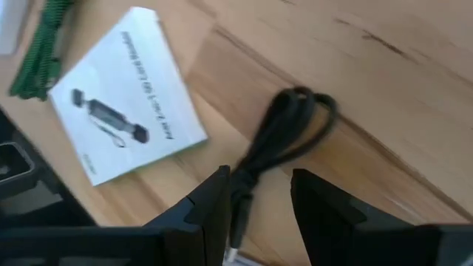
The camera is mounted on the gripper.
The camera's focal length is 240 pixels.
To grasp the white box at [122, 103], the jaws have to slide left.
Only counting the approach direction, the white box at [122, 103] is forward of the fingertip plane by 5.5 cm.
